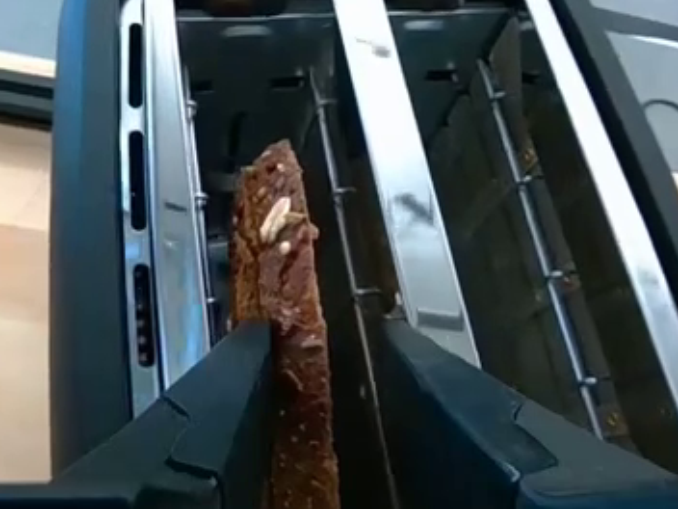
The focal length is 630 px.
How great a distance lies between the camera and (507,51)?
16.8cm

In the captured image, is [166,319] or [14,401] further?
[14,401]

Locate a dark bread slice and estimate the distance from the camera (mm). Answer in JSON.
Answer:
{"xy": [284, 270], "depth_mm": 109}

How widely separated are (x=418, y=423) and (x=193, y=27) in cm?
10.7

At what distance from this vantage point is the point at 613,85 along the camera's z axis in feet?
0.520

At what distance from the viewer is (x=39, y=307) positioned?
273 millimetres

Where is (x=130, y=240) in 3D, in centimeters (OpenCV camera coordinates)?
(-3.9, -0.3, 11.4)

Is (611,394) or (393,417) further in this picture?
(611,394)

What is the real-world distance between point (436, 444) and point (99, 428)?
0.057 m

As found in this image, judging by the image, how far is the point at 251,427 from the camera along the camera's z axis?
8.0 centimetres

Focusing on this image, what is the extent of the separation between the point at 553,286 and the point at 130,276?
100 millimetres

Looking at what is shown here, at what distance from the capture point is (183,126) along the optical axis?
0.123 meters

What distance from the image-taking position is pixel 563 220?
0.155 m

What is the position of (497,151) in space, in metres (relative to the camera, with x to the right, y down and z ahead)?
(0.042, -0.028, 0.174)

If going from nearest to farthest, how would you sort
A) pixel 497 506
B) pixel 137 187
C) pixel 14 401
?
pixel 497 506 < pixel 137 187 < pixel 14 401

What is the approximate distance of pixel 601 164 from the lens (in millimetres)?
147

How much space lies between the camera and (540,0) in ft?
0.526

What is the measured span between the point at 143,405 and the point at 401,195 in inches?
2.52
